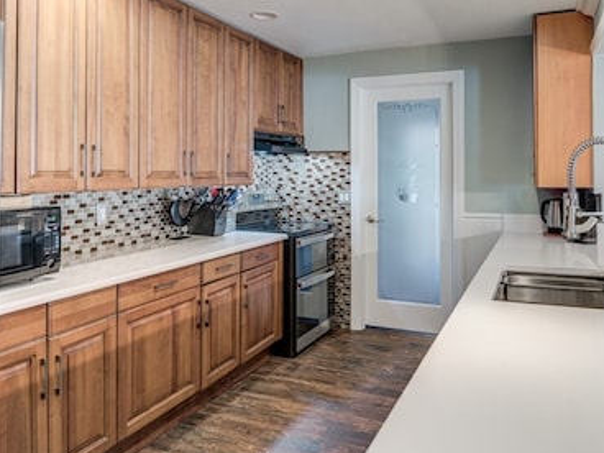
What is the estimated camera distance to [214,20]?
10.6 ft

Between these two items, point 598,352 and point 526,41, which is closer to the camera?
point 598,352

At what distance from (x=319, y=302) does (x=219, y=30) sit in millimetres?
2188

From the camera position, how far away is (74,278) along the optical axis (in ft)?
7.61

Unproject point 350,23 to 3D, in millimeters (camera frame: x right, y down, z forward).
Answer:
(325, -1362, 3397)

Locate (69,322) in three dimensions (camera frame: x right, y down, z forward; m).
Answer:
(-0.92, 0.37, 2.16)

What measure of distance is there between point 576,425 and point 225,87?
9.80 feet

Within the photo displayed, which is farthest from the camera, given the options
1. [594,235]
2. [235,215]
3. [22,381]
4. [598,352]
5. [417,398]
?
[235,215]

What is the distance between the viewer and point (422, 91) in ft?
13.6

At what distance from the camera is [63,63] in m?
2.24

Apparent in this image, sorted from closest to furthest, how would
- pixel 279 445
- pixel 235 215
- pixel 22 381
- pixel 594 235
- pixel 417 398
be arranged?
pixel 417 398
pixel 22 381
pixel 279 445
pixel 594 235
pixel 235 215

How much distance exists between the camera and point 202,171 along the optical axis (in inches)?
127

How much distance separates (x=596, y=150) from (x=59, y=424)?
326 centimetres

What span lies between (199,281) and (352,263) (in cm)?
181

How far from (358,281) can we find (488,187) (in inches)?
51.6

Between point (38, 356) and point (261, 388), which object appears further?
point (261, 388)

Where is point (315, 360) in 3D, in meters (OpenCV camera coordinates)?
(0.10, 0.93, 3.86)

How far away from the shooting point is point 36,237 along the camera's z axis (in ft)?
7.15

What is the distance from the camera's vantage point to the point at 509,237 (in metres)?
3.55

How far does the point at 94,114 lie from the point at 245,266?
1379 millimetres

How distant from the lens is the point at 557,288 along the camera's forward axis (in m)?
2.20

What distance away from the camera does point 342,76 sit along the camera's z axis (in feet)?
14.2

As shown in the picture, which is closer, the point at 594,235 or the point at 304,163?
the point at 594,235
